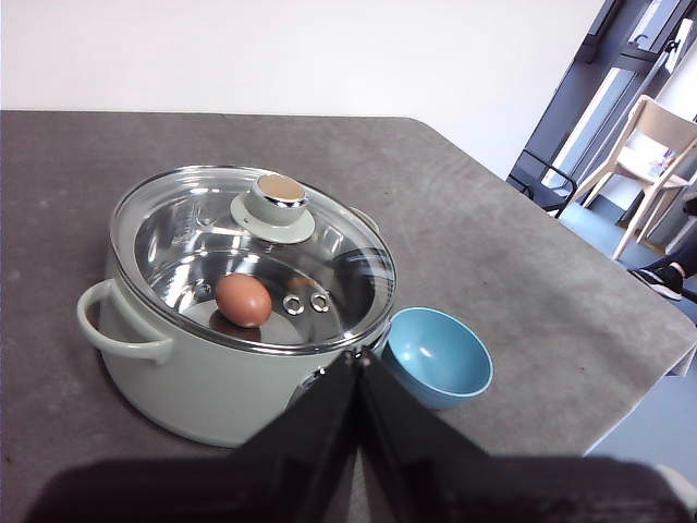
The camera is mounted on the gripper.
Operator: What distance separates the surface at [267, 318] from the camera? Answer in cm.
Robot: Somewhere near 46.7 cm.
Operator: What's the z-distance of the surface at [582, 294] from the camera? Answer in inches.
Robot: Close to 32.0 in.
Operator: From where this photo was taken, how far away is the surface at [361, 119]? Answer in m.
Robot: Looks like 1.107 m.
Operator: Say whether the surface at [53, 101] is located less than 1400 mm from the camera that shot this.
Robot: yep
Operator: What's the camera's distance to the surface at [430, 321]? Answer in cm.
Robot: 55.2 cm from the camera.
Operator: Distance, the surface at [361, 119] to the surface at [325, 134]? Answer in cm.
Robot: approx 16.1 cm
